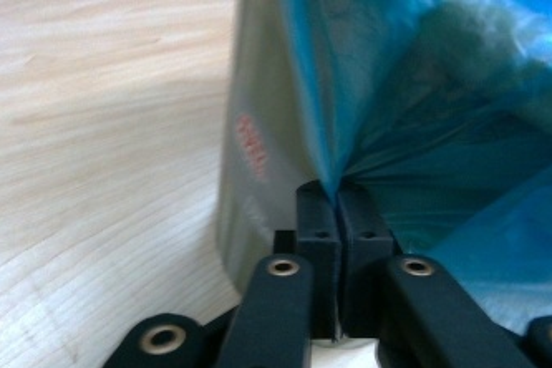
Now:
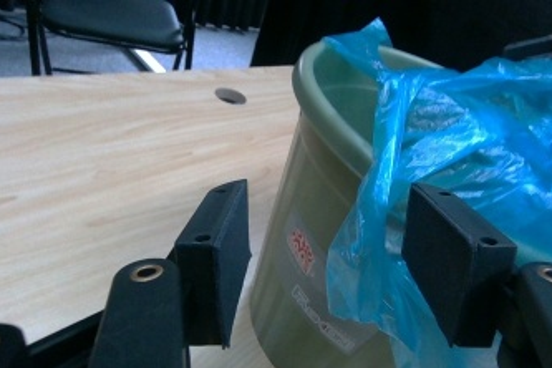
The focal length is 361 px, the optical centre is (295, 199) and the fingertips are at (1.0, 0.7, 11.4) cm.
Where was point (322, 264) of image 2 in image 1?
[275, 162]
